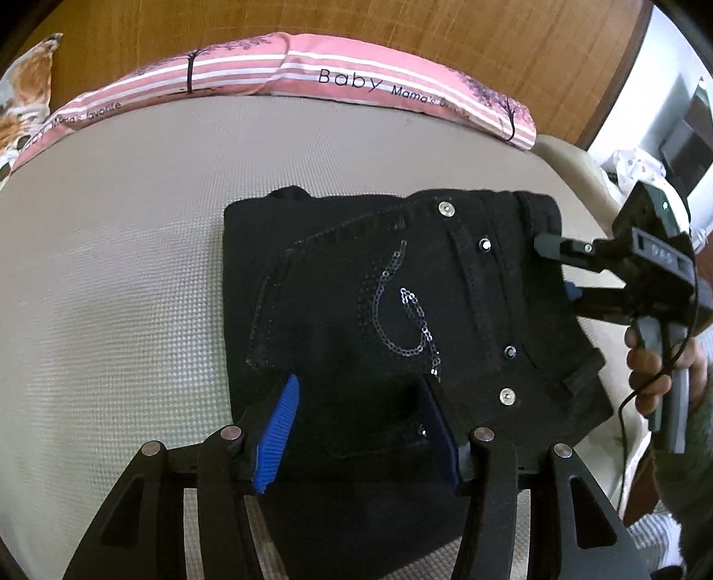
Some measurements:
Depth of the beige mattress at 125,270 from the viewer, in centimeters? 14.5
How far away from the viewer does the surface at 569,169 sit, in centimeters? 54.6
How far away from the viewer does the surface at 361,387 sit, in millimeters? 120
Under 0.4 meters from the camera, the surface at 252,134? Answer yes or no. Yes
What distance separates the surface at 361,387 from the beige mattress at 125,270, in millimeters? 172
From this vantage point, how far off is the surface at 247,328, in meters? 0.126
